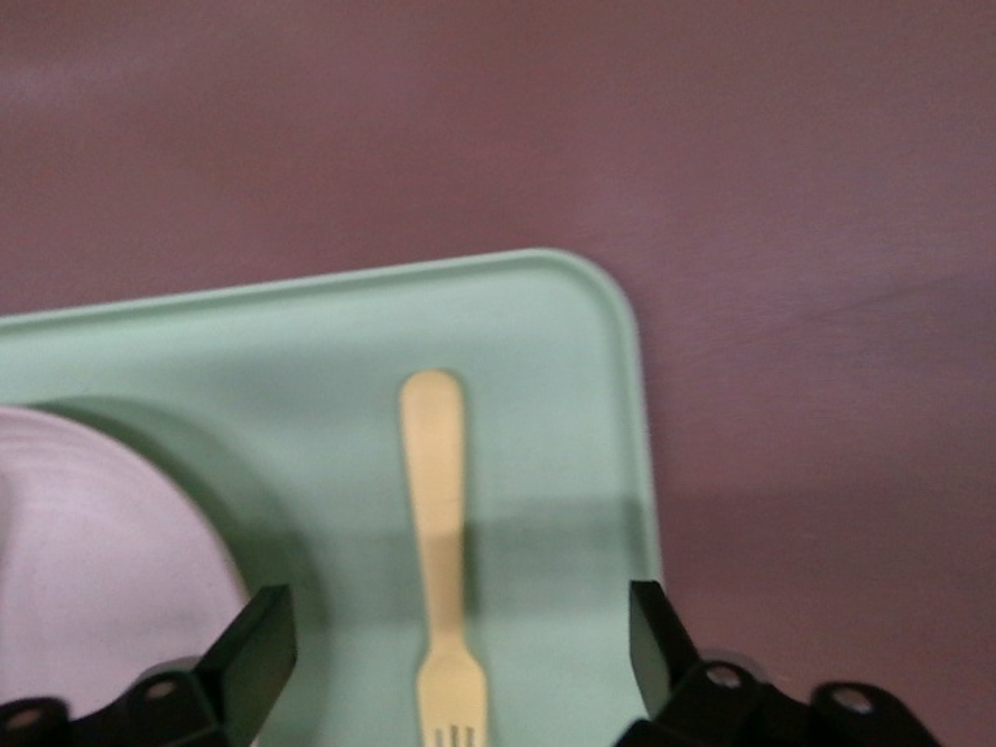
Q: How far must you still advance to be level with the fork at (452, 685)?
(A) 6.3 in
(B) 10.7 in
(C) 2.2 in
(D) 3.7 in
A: C
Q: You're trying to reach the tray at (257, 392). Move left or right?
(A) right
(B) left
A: B
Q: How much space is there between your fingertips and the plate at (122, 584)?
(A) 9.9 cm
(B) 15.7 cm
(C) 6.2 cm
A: B
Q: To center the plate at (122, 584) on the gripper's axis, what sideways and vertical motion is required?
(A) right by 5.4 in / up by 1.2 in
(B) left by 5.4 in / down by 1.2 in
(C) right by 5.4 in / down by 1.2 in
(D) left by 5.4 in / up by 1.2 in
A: B
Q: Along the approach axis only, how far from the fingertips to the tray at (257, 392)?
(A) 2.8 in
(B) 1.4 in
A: A
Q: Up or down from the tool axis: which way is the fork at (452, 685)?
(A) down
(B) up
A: A
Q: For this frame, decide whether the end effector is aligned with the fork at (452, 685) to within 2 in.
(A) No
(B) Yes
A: A
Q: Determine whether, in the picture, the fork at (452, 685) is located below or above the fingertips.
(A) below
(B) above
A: A
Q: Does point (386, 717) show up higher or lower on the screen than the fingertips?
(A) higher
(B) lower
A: B
